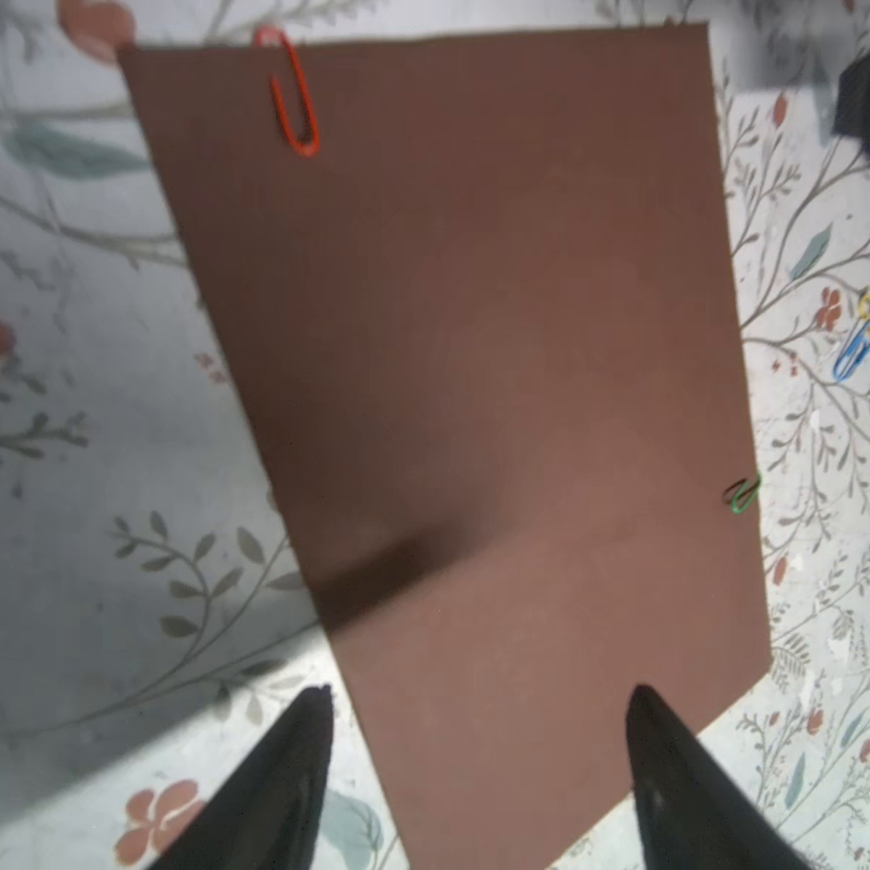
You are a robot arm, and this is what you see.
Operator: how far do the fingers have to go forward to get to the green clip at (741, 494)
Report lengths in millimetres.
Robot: Roughly 82mm.
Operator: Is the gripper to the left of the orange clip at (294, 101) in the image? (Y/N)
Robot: N
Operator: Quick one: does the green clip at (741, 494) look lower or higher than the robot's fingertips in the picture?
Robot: The green clip at (741, 494) is higher in the picture.
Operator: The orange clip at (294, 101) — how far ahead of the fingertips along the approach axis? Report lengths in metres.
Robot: 0.05m ahead.
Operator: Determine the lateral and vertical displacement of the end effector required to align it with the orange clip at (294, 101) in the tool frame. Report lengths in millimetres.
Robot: You'd move 35mm to the left and 99mm up.
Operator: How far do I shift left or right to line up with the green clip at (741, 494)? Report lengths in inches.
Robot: From here, 4in to the right.
